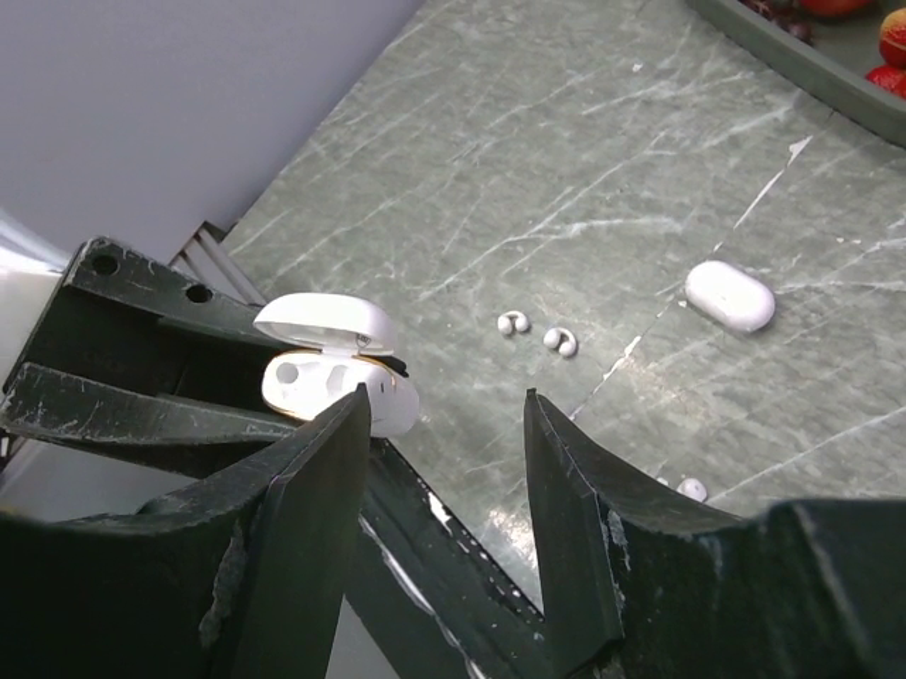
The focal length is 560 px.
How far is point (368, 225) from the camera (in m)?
0.622
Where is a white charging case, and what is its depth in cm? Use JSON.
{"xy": [337, 331], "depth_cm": 17.4}
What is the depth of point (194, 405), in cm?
19.4
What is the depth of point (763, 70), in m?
0.488
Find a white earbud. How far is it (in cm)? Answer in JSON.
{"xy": [558, 338], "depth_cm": 47.4}
